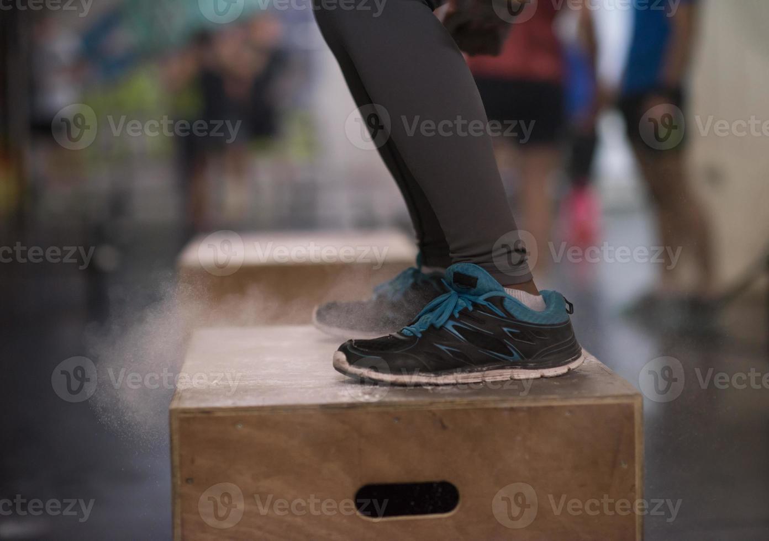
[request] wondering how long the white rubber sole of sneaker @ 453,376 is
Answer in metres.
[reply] 0.28
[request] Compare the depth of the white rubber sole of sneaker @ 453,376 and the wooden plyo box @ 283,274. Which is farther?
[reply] wooden plyo box
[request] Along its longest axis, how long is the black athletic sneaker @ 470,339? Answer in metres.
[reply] 0.27
